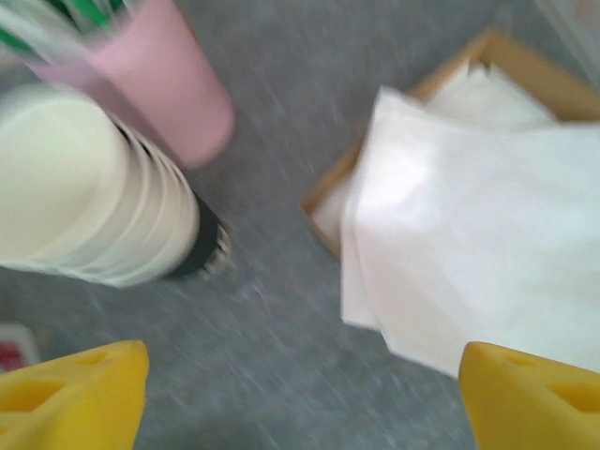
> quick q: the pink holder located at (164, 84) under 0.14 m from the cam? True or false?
false
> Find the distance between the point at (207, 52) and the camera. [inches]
15.7 in or so.
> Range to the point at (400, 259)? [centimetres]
It's roughly 28.0 cm from the lens.
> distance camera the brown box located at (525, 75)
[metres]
That's 0.296 m.
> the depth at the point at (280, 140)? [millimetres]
Estimated at 356 mm.
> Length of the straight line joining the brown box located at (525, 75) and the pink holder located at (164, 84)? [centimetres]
They're about 28.5 cm apart.
